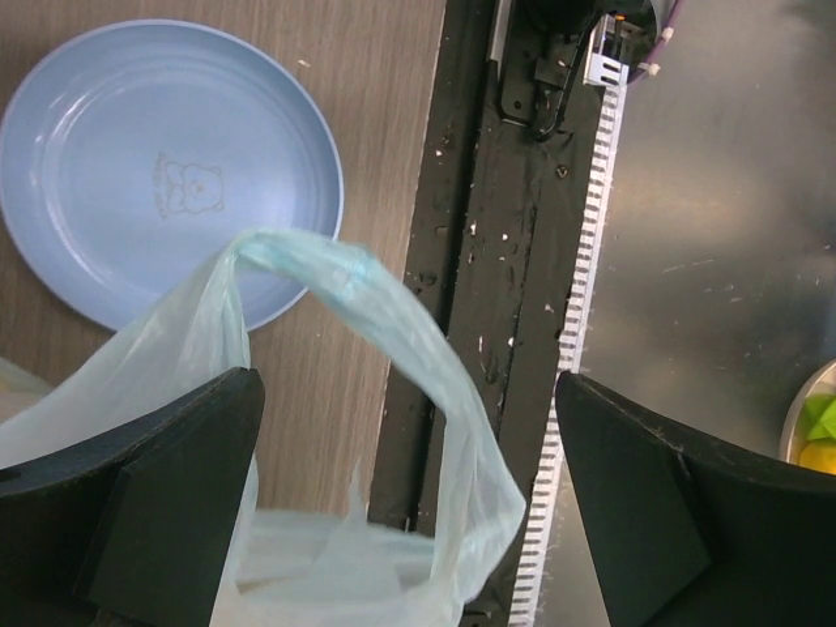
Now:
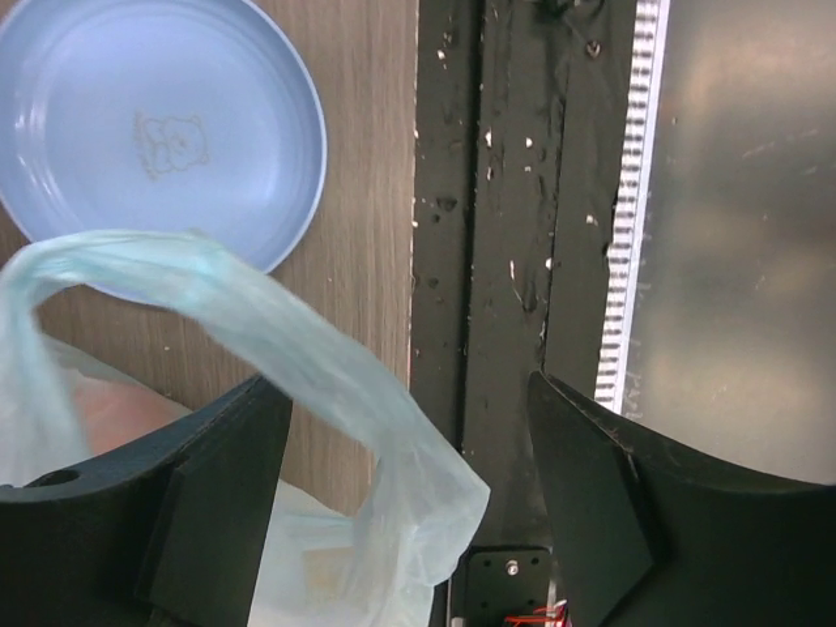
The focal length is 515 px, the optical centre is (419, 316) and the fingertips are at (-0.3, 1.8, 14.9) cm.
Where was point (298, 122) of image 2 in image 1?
[315, 188]
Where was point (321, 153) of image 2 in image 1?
[336, 218]
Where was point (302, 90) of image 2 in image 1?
[323, 162]
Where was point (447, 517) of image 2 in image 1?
[486, 532]
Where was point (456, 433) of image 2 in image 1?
[413, 493]
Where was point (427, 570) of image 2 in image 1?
[461, 585]
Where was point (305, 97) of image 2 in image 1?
[325, 168]
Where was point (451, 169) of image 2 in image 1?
[435, 249]
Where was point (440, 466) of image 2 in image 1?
[491, 476]
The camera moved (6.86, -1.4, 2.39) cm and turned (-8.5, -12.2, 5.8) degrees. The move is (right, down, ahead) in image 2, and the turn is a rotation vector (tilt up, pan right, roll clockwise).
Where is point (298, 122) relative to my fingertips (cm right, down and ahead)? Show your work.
In image 1: (315, 188)
Lens distortion: small
Without the rotation = (315, 188) rotated by (8.5, 12.2, -5.8) degrees = (407, 113)
Parallax in x = 407 − 298 = 109 px
Pixels from centre = 407 − 419 = -12 px
Depth = (focal length × move right − pixels from centre × move ahead) ÷ parallax = (515 × 6.86 − (-12) × 2.39) ÷ 109 = (3532.9 − (-28.68)) ÷ 109 = 3561.58 ÷ 109 = 32.7 cm
Right of the camera = (x − centre x) × depth ÷ focal length = (298 − 419) × 32.7 ÷ 515 = -7.7 cm
Down from the camera = (y − centre y) × depth ÷ focal length = (122 − 316) × 32.7 ÷ 515 = -12.3 cm
Offset = (right, down, depth) − fingertips = (-7.7, -12.3, 32.7) − (-0.3, 1.8, 14.9) = (-7.4, -14.1, 17.8) cm
Between the fingers? no
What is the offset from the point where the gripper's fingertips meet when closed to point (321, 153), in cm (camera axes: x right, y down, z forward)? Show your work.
In image 1: (336, 218)
Lens distortion: small
Without the rotation = (336, 218) rotated by (8.5, 12.2, -5.8) degrees = (432, 141)
Parallax in x = 432 − 321 = 111 px
Pixels from centre = 432 − 419 = 13 px
Depth = (focal length × move right − pixels from centre × move ahead) ÷ parallax = (515 × 6.86 − 13 × 2.39) ÷ 111 = (3532.9 − 31.07) ÷ 111 = 3501.83 ÷ 111 = 31.5 cm
Right of the camera = (x − centre x) × depth ÷ focal length = (321 − 419) × 31.5 ÷ 515 = -6.0 cm
Down from the camera = (y − centre y) × depth ÷ focal length = (153 − 316) × 31.5 ÷ 515 = -10.0 cm
Offset = (right, down, depth) − fingertips = (-6.0, -10.0, 31.5) − (-0.3, 1.8, 14.9) = (-5.7, -11.8, 16.6) cm
Between the fingers? no
